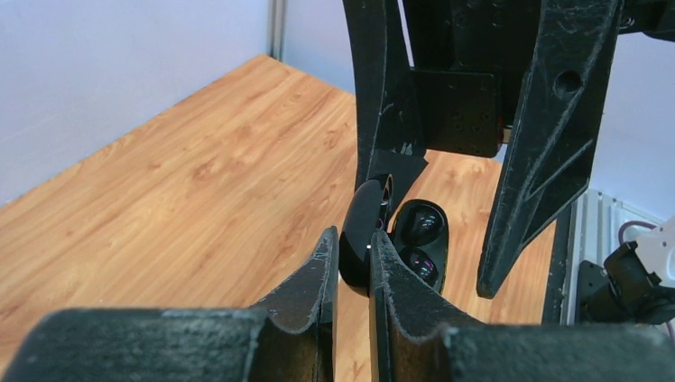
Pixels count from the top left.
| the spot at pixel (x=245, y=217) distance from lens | 23 in |
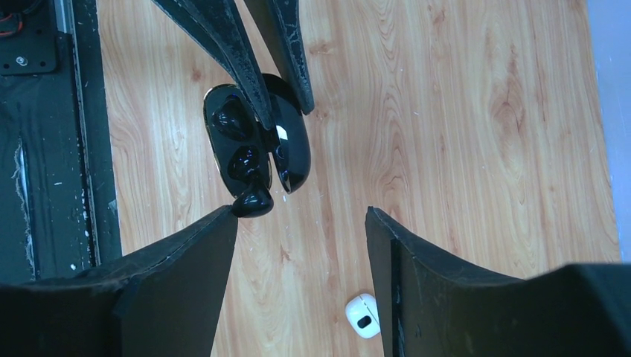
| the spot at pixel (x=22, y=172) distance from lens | 15 in |
